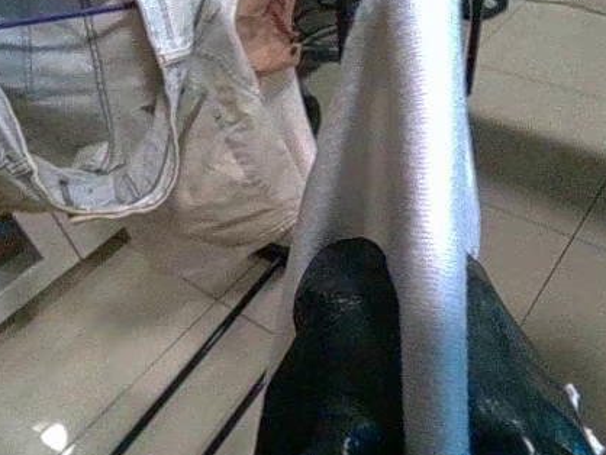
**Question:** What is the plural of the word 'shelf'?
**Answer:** The plural of 'shelf' is 'shelves'.

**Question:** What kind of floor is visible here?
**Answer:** A light tiled floor

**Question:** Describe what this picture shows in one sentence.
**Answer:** A dark gripper holds a pale piece of fabric above a tiled floor, with other light-coloured clothing hanging on the left.

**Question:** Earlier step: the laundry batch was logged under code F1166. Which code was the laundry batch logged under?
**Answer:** F1166

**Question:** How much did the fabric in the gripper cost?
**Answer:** The photo doesn't show what the fabric cost, so I can't tell.

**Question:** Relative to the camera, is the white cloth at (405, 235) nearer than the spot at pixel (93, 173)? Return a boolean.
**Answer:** true

